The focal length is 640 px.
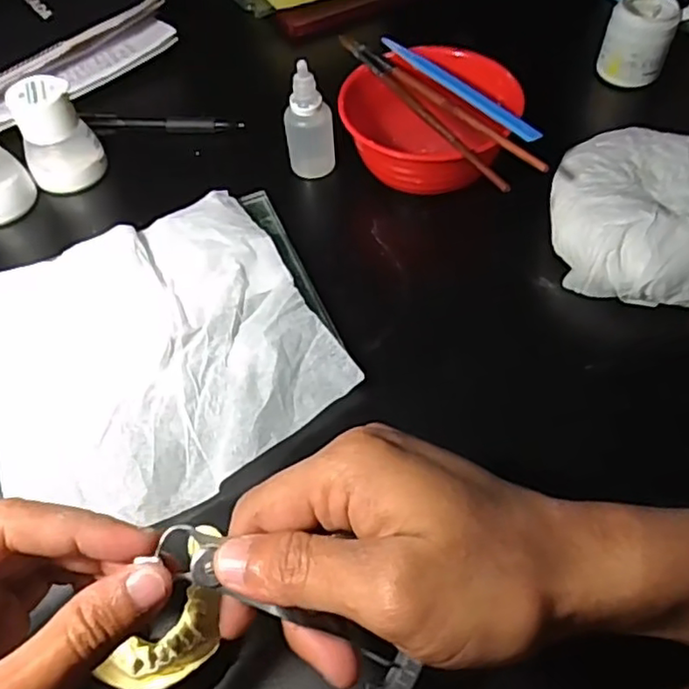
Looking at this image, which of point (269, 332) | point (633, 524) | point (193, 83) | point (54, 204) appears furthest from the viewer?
point (193, 83)

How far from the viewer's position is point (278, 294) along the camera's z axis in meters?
0.346

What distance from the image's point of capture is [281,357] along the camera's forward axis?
33.1 centimetres

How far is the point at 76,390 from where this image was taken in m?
0.331

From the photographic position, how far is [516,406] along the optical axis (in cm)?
35.1

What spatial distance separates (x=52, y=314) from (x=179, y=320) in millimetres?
79

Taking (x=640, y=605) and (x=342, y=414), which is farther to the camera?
(x=342, y=414)

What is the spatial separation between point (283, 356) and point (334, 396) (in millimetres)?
33

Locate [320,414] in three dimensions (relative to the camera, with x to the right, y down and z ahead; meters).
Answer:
(-0.012, 0.036, 0.328)

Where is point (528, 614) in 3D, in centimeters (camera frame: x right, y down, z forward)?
(5.3, 7.8, 18.7)

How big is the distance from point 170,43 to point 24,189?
0.567 ft

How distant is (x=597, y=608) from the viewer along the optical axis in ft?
0.638

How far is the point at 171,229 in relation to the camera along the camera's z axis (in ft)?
1.269

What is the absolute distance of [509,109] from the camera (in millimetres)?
388

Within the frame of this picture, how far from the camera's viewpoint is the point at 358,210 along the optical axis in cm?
42.7

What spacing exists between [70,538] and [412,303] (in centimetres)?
22.6

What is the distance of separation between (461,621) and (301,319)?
19.1 cm

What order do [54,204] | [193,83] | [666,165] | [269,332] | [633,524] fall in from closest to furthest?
[633,524], [269,332], [666,165], [54,204], [193,83]

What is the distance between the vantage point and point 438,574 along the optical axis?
0.625 feet

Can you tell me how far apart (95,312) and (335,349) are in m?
0.136

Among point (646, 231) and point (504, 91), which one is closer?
point (646, 231)

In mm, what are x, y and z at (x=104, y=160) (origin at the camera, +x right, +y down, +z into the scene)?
(-166, -127, 446)

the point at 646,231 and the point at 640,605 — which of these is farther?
the point at 646,231
